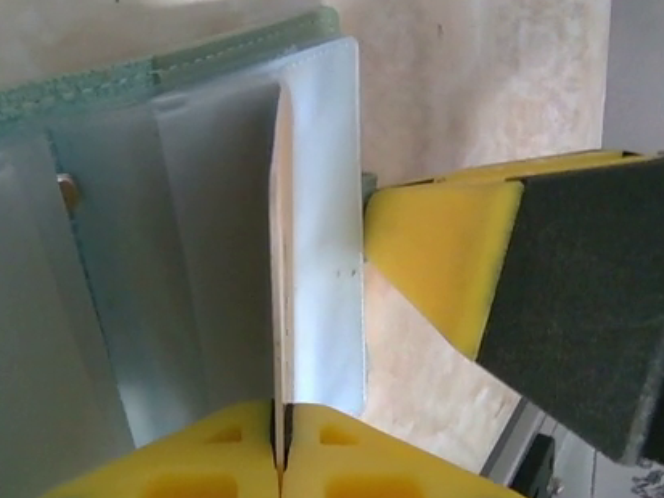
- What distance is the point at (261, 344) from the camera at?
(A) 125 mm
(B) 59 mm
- (A)
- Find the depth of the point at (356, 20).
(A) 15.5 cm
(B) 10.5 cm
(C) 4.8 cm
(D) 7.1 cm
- (A)
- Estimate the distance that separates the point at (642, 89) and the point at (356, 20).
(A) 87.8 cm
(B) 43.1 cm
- (B)
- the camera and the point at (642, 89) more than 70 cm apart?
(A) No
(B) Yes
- (A)
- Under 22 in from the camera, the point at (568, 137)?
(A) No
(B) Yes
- (B)
